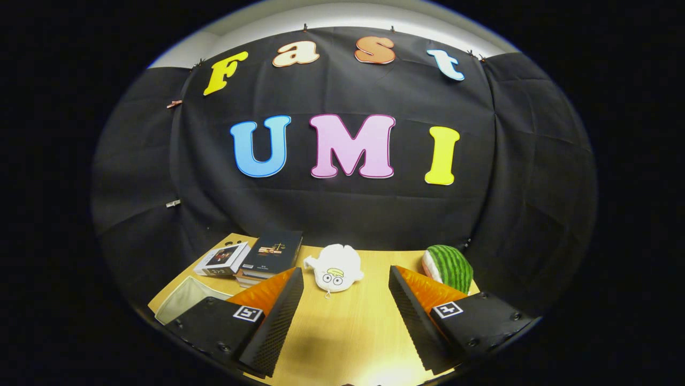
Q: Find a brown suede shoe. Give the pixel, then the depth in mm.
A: can't see any brown suede shoe
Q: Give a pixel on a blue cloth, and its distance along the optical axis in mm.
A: not found
